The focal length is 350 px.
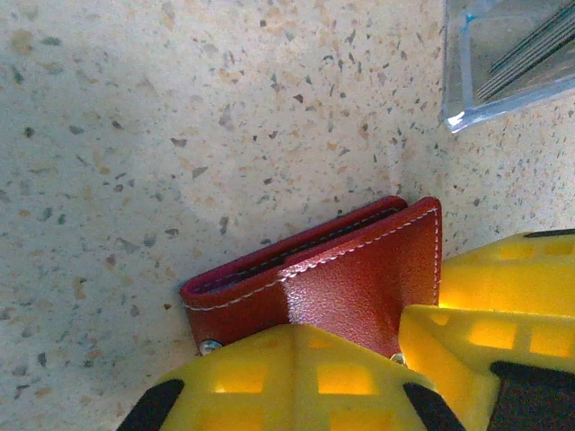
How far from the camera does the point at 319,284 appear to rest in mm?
91

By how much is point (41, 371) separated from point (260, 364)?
1.79 inches

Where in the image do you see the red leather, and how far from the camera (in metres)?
(350, 278), 0.096 metres

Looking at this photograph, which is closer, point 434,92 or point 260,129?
point 260,129

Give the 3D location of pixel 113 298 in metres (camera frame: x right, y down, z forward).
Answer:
(-0.038, 0.018, 0.075)

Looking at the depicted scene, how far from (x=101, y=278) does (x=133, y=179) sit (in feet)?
0.072

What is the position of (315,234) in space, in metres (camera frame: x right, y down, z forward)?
(0.008, 0.005, 0.096)

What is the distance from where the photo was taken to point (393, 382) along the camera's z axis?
0.063 meters

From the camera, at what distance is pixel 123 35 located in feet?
0.209

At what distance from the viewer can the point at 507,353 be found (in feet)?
0.256

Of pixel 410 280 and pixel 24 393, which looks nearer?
pixel 24 393

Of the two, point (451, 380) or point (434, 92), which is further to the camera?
point (434, 92)

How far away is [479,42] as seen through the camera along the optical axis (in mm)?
105

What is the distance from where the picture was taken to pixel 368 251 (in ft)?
0.317

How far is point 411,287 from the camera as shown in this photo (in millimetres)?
110

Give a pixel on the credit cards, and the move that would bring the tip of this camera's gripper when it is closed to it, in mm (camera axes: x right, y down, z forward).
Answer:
[530,49], offset (63, -78, -1)

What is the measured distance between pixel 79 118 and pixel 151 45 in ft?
0.064

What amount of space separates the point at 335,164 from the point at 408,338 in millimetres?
57

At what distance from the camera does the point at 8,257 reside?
0.208 feet
